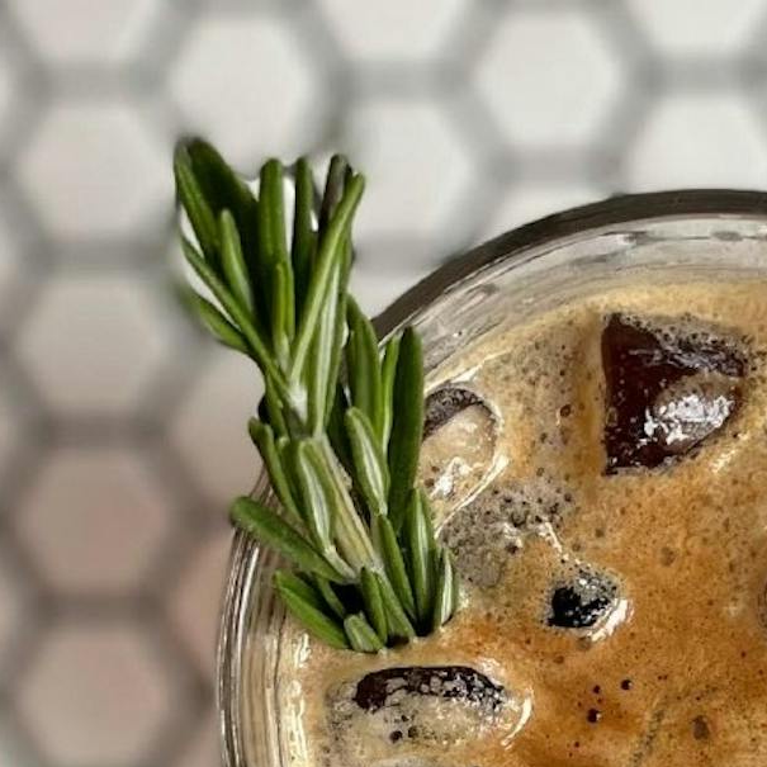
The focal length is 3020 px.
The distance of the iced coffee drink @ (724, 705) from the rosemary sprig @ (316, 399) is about 0.045 metres.
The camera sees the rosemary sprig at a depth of 0.237 metres.
